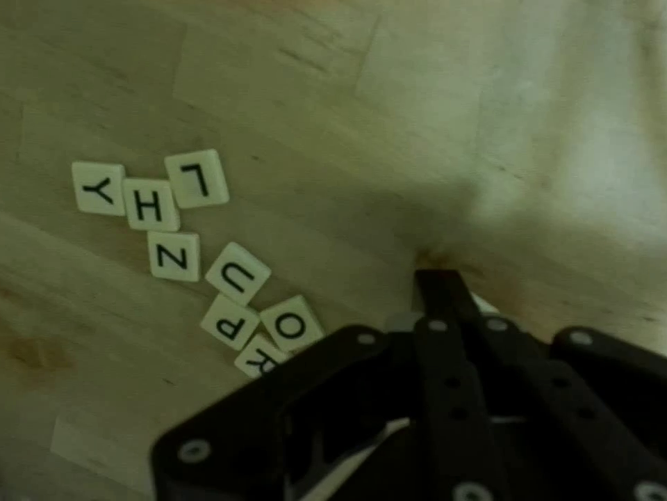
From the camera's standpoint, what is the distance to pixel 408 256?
174 mm

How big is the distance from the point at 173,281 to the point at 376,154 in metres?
0.094

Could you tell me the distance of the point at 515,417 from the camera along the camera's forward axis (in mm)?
99

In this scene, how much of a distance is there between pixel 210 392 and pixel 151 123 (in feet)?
0.364

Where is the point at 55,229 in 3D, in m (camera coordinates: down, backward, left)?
(-0.008, -0.200, 0.108)

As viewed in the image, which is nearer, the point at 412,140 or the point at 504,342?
the point at 504,342

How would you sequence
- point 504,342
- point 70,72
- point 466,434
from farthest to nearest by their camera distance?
point 70,72
point 504,342
point 466,434

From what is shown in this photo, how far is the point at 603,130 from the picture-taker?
0.483ft

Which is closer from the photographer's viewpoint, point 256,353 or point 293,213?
point 293,213

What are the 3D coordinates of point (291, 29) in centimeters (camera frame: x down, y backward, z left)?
(-6.7, -15.4, 1.3)

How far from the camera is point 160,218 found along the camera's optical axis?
0.183 metres

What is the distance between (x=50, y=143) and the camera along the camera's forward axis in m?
0.186

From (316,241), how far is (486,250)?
58 millimetres

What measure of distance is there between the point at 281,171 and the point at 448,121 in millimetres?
57

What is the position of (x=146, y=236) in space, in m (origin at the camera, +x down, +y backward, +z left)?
(-0.005, -0.192, 0.070)

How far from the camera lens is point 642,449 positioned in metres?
0.076

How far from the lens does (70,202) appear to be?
0.193 meters

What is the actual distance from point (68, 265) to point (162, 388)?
0.064 m

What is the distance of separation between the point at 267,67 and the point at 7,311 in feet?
0.517

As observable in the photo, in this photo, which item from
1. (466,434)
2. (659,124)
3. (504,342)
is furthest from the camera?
(659,124)

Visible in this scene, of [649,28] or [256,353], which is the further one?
[256,353]

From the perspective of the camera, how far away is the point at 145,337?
0.692ft

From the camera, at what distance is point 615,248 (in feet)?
0.521
